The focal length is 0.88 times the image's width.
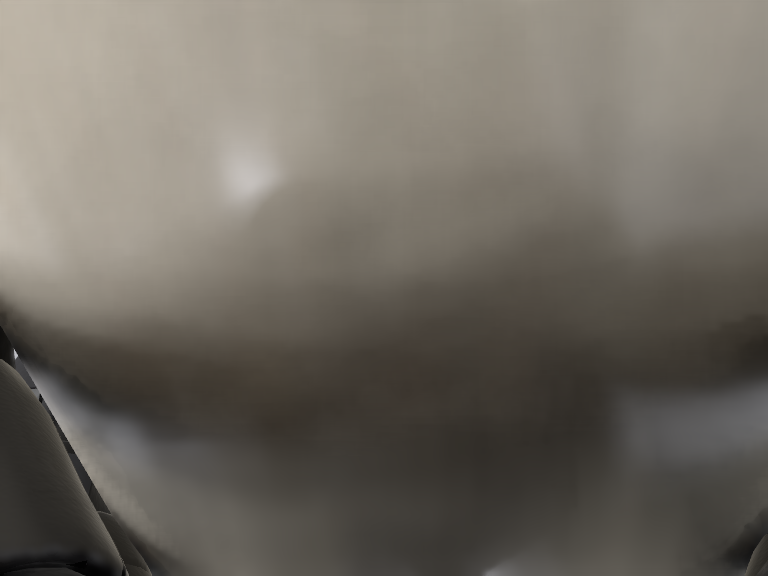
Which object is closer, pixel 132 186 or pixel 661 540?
pixel 132 186

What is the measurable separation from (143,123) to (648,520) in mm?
61

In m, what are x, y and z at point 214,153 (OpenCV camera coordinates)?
(-0.012, -0.009, 0.046)

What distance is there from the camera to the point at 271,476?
65mm

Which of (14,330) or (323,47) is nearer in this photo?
(323,47)

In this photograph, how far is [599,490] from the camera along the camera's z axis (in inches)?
2.57

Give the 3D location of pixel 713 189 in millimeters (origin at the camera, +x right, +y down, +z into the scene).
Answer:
(24, -7, 49)

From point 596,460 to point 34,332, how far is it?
0.188 ft

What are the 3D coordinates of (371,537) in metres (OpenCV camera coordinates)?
(-0.001, 0.025, 0.068)

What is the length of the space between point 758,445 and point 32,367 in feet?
0.267

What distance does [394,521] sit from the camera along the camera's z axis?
66 mm

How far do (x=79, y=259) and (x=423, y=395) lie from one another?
0.031m

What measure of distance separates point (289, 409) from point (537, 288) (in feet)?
0.079

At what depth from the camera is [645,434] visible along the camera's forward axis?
2.46 inches

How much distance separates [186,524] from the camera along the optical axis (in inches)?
3.04

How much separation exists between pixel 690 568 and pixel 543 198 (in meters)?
0.057

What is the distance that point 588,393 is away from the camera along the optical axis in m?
0.058

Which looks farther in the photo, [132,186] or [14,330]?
[14,330]

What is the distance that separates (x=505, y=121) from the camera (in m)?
0.044

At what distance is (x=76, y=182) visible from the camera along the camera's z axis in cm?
5.1

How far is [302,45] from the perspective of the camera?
0.041 meters
